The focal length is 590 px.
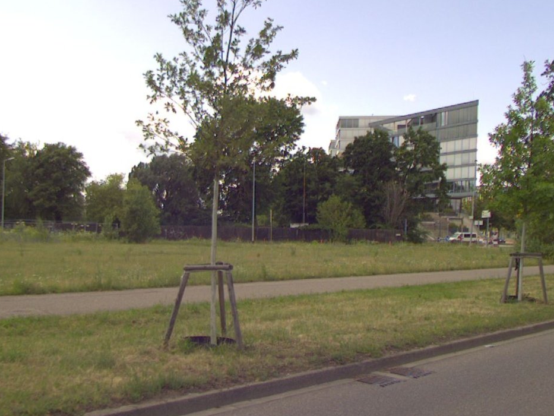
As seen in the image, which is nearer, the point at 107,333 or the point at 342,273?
the point at 107,333

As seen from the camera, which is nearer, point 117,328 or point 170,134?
point 170,134

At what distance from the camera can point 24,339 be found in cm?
763

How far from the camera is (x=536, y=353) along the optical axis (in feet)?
27.8

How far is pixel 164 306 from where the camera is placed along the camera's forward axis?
1045 cm

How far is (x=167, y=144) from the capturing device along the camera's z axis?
24.6ft

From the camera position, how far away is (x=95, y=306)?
1067 cm

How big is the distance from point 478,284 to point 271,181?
6074cm

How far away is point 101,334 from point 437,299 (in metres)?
8.52

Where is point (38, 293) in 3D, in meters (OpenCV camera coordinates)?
(-5.14, 1.77, 12.14)

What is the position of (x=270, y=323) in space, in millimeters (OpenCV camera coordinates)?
(-118, 1845, 9771)

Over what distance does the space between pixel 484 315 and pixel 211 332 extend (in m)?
5.54

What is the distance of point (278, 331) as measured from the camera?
28.1 ft

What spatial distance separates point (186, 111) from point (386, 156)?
76.8 m

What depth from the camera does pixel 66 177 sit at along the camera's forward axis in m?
75.4

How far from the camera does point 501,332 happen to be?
382 inches

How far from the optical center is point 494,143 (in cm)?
1415

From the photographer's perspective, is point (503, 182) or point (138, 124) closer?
point (138, 124)

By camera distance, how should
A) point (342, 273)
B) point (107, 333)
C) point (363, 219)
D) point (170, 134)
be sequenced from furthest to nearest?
point (363, 219)
point (342, 273)
point (107, 333)
point (170, 134)

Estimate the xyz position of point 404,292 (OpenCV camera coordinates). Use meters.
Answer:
(3.21, 2.10, 15.48)

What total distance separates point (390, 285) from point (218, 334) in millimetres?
10048

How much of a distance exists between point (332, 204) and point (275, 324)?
7056 centimetres

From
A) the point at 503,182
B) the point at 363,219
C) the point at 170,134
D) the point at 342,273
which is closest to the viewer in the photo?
the point at 170,134
